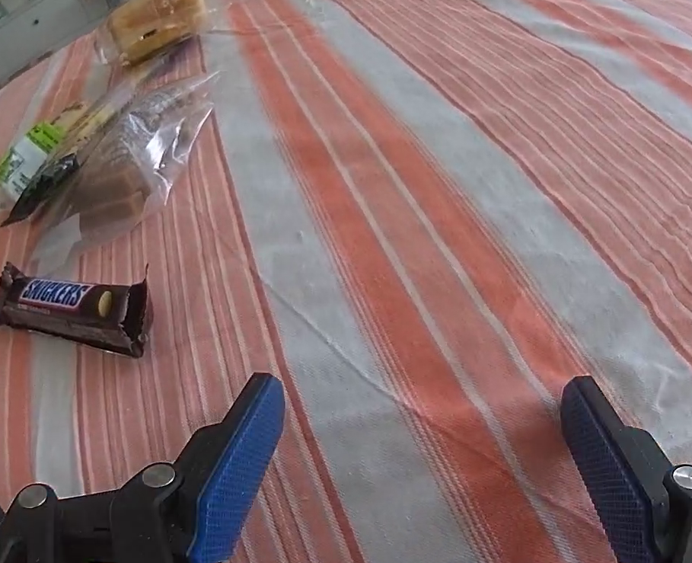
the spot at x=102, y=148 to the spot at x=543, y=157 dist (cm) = 20
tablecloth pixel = x=577, y=150
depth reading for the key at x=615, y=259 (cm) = Not visible.
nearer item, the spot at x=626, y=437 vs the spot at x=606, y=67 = spot at x=626, y=437
